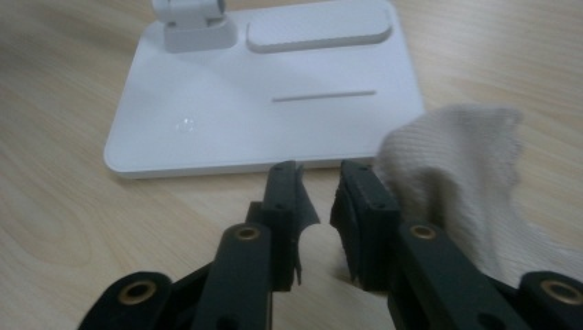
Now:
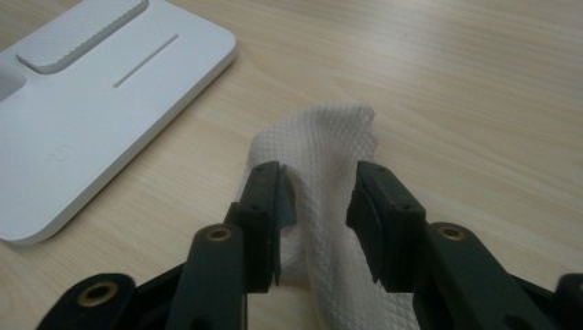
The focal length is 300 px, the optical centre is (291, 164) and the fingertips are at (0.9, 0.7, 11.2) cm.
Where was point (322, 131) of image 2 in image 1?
[461, 133]
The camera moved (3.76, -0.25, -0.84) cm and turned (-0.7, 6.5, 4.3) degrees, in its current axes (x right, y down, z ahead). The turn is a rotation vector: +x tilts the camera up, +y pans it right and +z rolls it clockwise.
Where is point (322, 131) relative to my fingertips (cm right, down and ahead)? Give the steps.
Match in image 1: (461, 133)
Lens distortion: small
With the camera's turn undone = (461, 133) rotated by (0.7, -6.5, -4.3) degrees = (416, 120)
Shift in x = 416 - 322 = 94 px
Pixels from centre = 416 - 291 = 125 px
Depth = (focal length × move right - pixels from centre × move ahead) / shift = (300 × 3.76 - 125 × (-0.84)) / 94 = (1128 - (-105)) / 94 = 1233 / 94 = 13.1 cm
Right of the camera = (x - centre x) × depth / focal length = (322 - 291) × 13.1 / 300 = 1.4 cm
Down from the camera = (y - centre y) × depth / focal length = (131 - 164) × 13.1 / 300 = -1.4 cm
Offset = (right, down, depth) - fingertips = (1.4, -1.4, 13.1) - (0.9, 0.7, 11.2) = (0.5, -2.1, 1.9) cm
Between the fingers? no
